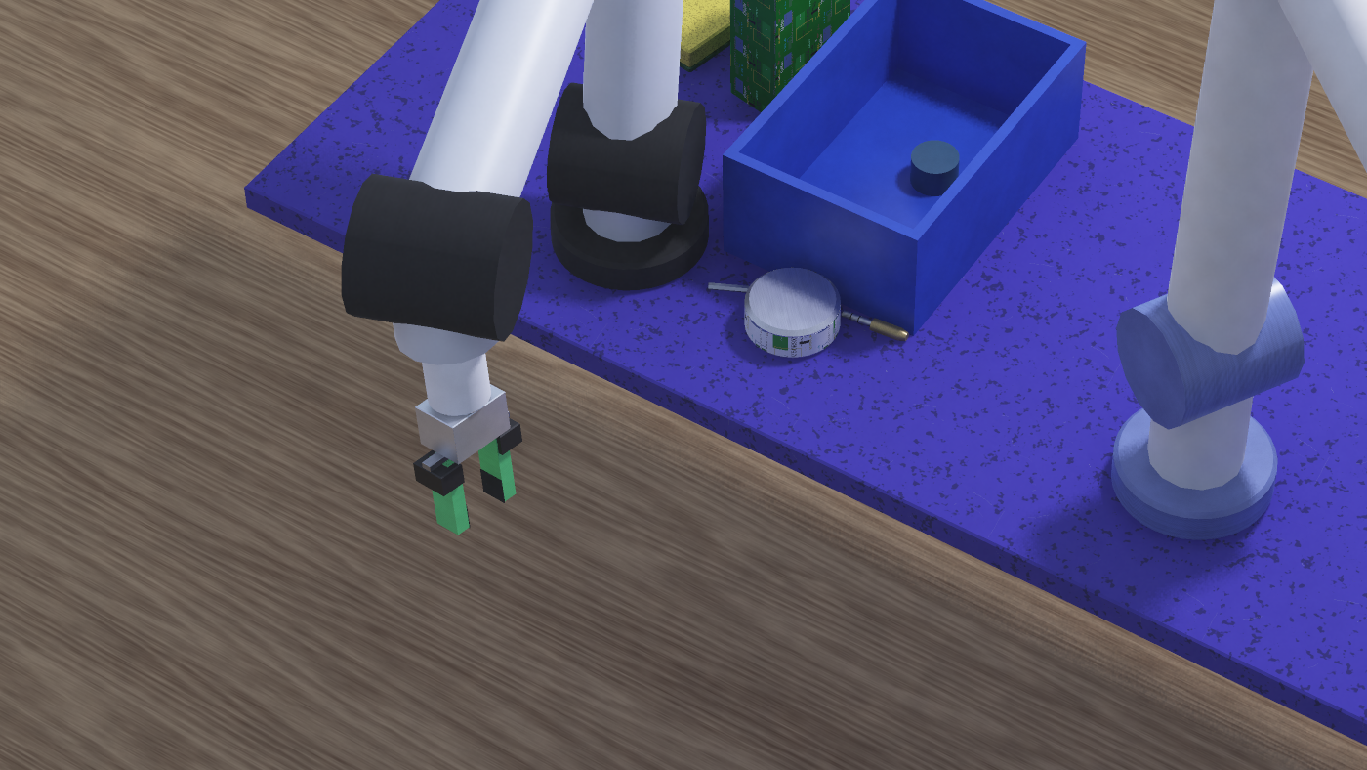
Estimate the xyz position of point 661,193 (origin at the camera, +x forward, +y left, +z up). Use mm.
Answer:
(3270, 19, 167)

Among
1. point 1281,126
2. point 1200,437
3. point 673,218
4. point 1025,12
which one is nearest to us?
point 1281,126

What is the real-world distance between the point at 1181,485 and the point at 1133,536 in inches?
2.37

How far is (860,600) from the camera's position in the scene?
4.004 metres

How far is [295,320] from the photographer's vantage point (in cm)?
429.8

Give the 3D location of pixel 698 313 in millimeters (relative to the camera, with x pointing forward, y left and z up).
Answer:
(3331, -14, 64)

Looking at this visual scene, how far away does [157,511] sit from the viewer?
4.105m

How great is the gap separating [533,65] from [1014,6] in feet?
6.121

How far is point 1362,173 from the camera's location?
4.435 m

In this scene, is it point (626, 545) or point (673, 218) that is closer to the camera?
point (673, 218)

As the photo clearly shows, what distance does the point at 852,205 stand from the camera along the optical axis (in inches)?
127.94

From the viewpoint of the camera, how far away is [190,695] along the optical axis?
3931 millimetres

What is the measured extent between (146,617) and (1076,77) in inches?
48.40

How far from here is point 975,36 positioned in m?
3.450

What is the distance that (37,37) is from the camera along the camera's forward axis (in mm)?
4634

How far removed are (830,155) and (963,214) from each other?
21.1 centimetres

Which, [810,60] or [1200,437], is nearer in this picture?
[1200,437]

